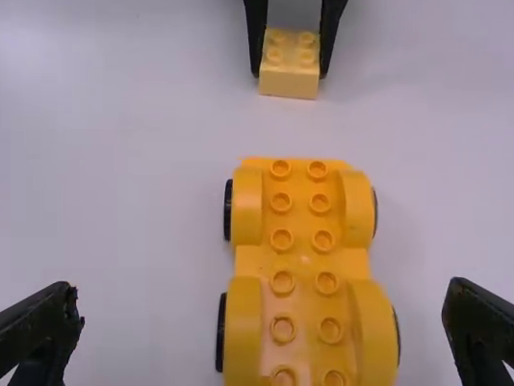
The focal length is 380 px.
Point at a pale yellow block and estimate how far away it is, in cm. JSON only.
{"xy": [290, 59], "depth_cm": 20.6}
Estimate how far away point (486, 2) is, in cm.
27.7
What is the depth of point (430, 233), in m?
0.17
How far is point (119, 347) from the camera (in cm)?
14.3
